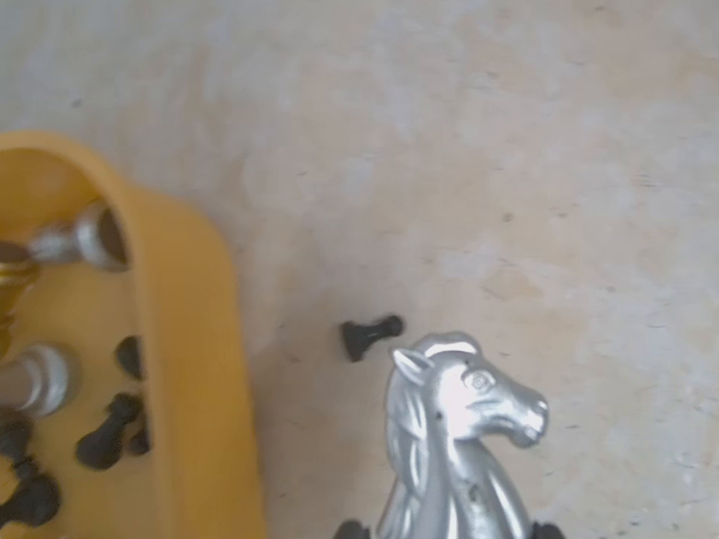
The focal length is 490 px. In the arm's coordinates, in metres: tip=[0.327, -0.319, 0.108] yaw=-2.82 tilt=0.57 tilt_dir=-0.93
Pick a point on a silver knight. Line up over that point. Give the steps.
Silver knight: at (457, 450)
Spot straight below the gripper: (431, 529)
Gap right in the picture ≈ 0.008 m
Gap up in the picture ≈ 0.020 m
Picture right, in the arm's axes = (cos(yaw), sin(yaw)) = (cos(-2.82), sin(-2.82)) = (-0.949, -0.316)
Picture up, in the arm's axes = (-sin(yaw), cos(yaw)) = (0.316, -0.949)
Move = gap right × picture right + gap up × picture up = 0.008 × (-0.949, -0.316) + 0.020 × (0.316, -0.949) = (-0.001, -0.022) m
Target = tip + move = (0.327, -0.319) + (-0.001, -0.022) = (0.326, -0.341) m
Length of the move = √((-0.001)² + (-0.022)²) = 0.022 m
Lined up before the move (within 0.02 m)? 0.022 ≥ 0.02, so no
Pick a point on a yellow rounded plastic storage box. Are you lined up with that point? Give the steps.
Yellow rounded plastic storage box: at (203, 403)
Spot straight below the gripper: (431, 529)
Gap right in the picture ≈ -0.093 m
Gap up in the picture ≈ 0.007 m
Picture right, in the arm's axes = (cos(yaw), sin(yaw)) = (cos(-2.82), sin(-2.82)) = (-0.949, -0.316)
Picture up, in the arm's axes = (-sin(yaw), cos(yaw)) = (0.316, -0.949)
Move = gap right × picture right + gap up × picture up = -0.093 × (-0.949, -0.316) + 0.007 × (0.316, -0.949) = (0.090, 0.023) m
Target = tip + move = (0.327, -0.319) + (0.090, 0.023) = (0.417, -0.296) m
Length of the move = √(0.090² + 0.023²) = 0.093 m
Lined up (within 0.02 m)? 0.093 ≥ 0.02, so no
